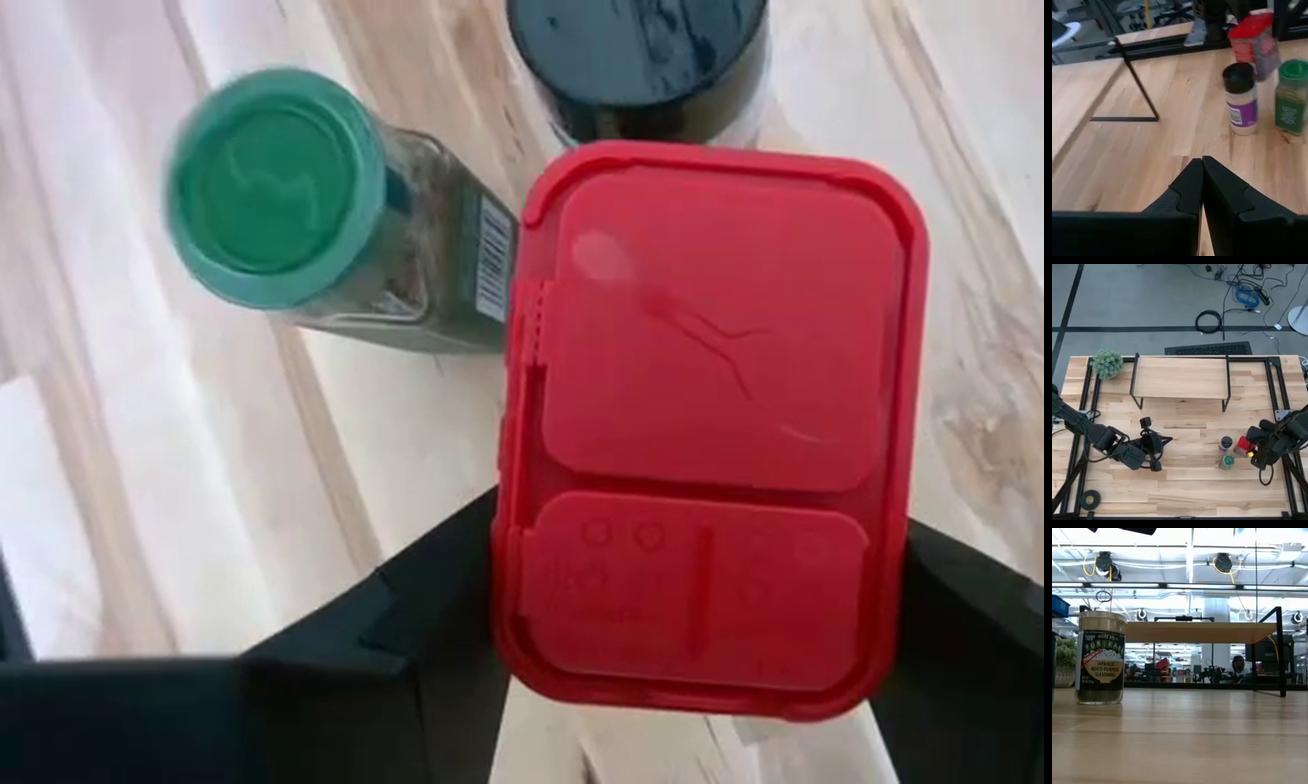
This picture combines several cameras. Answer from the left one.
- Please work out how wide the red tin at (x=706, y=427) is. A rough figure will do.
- It measures about 5 centimeters.
